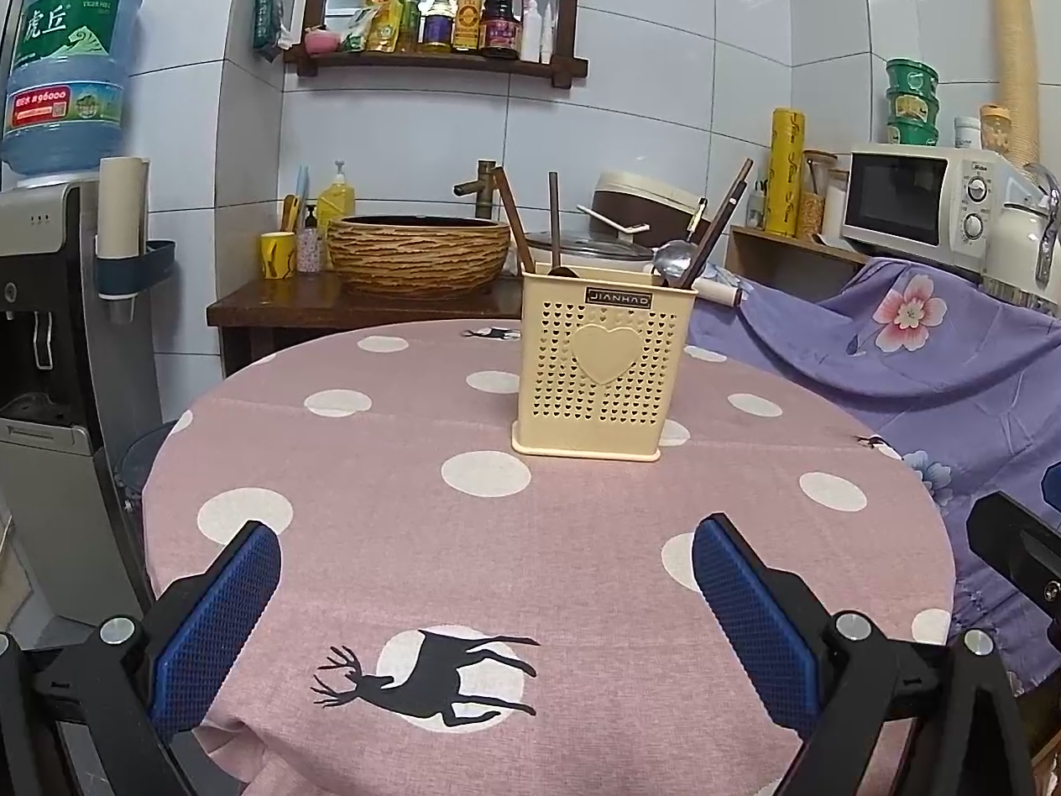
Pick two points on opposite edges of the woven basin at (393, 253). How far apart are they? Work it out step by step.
Actual size ≈ 34.1 cm
Edges: (331, 256), (504, 256)
Size in the image = 504 − 331 = 173 px
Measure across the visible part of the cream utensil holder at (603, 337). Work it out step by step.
Actual size ≈ 13.0 cm
Edges: (522, 358), (677, 369)
Size in the image = √((677 − 522)² + (369 − 358)²) = 155 px
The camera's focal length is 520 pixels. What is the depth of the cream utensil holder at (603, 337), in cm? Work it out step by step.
Distance = focal length × actual size / size in the image = 520 × 13.0 / 155 = 43.6 cm
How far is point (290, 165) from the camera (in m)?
1.203
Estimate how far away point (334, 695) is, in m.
0.199
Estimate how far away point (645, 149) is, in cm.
128.1
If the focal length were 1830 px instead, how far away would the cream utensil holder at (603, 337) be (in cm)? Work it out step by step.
Distance = focal length × actual size / size in the image = 1830 × 13.0 / 155 = 153.5 cm
